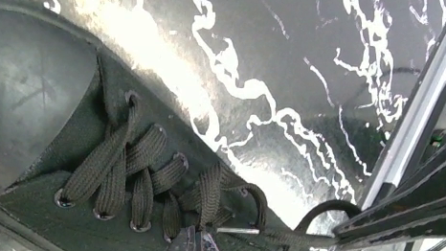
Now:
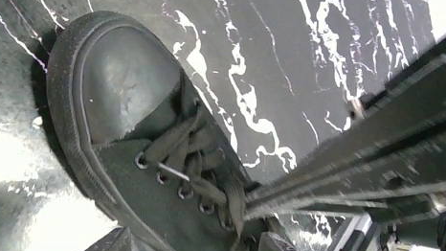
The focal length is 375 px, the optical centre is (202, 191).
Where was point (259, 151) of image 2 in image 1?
[251, 123]
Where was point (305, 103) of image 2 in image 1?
[306, 46]
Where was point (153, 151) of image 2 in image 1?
[77, 185]
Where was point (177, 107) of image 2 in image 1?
[103, 112]
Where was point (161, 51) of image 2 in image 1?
[59, 33]
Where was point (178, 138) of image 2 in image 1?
[109, 159]
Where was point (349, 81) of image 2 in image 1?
[364, 2]
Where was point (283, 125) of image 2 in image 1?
[279, 80]
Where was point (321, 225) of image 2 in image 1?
[341, 191]
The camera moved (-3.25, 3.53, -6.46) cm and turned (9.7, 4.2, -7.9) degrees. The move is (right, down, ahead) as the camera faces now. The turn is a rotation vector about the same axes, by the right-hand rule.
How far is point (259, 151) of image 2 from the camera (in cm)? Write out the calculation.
Match in image 1: (251, 123)
Lens distortion: small
With the camera's turn undone = (251, 123) rotated by (-9.7, -4.2, 7.9) degrees = (227, 193)
Parallax in y = 193 - 151 = 42 px
Pixels from centre = 193 - 191 = 2 px
Depth = (focal length · move down - pixels from centre · move ahead) / parallax = (375 · 3.53 - 2 · (-6.46)) / 42 = (1323.75 - (-12.92)) / 42 = 1336.67 / 42 = 31.8 cm
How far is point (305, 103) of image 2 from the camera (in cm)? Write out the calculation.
Match in image 1: (306, 46)
Lens distortion: small
With the camera's turn undone = (306, 46) rotated by (-9.7, -4.2, 7.9) degrees = (286, 129)
Parallax in y = 129 - 103 = 26 px
Pixels from centre = 129 - 191 = -62 px
Depth = (focal length · move down - pixels from centre · move ahead) / parallax = (375 · 3.53 - (-62) · (-6.46)) / 26 = (1323.75 - 400.52) / 26 = 923.23 / 26 = 35.5 cm
